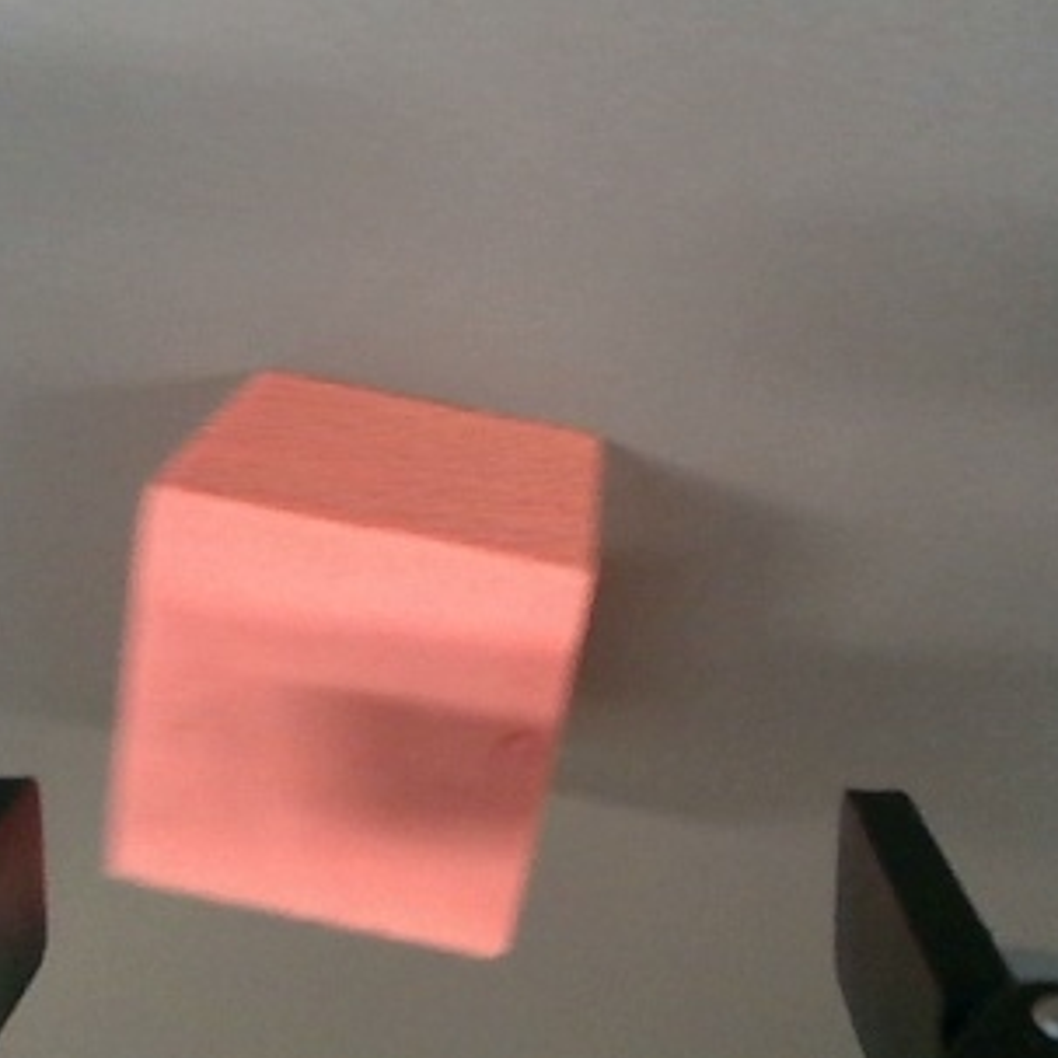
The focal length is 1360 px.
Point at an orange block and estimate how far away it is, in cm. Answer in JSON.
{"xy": [361, 661], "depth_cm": 17.9}
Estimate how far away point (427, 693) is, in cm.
18.0
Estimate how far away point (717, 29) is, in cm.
21.4
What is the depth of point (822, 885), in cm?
25.1
